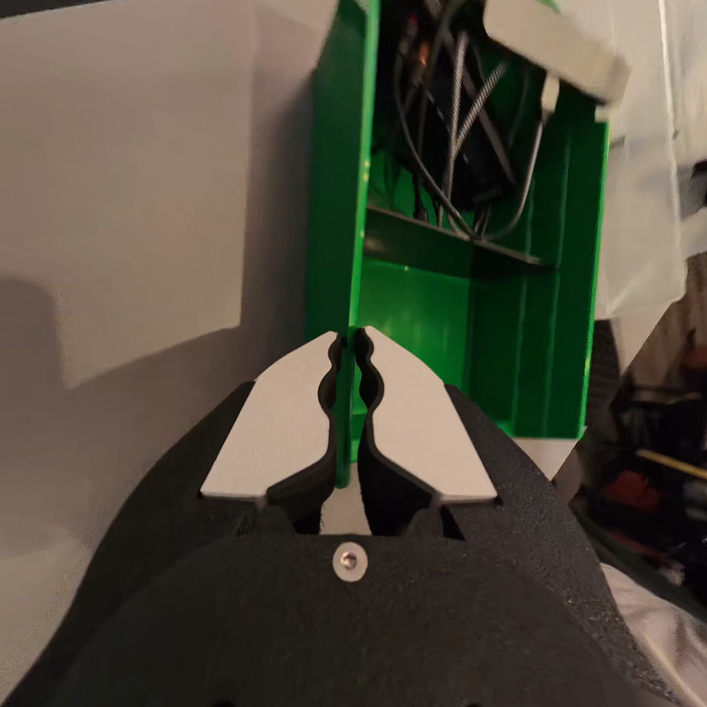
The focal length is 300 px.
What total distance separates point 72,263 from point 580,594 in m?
0.237

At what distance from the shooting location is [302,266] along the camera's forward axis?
0.221m

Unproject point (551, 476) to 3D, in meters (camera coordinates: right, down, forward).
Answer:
(0.275, 0.171, 0.413)

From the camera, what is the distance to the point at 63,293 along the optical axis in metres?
0.159

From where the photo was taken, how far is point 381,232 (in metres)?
0.193

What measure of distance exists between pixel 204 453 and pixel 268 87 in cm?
24.4

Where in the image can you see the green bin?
[555,267]

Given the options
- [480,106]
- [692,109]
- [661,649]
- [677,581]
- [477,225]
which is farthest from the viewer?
[677,581]

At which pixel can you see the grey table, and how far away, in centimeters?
[134,172], 17.1 centimeters

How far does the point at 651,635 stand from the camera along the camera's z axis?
0.343m

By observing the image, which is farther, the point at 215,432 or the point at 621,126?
the point at 621,126

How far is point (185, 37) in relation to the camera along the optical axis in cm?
17.8

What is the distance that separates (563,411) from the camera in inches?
9.09

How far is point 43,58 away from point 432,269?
0.266 metres

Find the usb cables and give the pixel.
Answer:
[454, 145]

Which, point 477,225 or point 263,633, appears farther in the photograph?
point 477,225

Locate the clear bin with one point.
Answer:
(642, 199)

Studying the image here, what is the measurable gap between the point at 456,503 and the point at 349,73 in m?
0.190

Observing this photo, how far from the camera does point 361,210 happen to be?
5.24 inches

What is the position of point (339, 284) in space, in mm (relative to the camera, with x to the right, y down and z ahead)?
(-7, -34, 147)

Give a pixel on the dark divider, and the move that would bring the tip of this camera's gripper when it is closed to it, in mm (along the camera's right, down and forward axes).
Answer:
(451, 245), offset (71, -69, 67)

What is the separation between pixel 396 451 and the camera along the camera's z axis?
0.073 metres
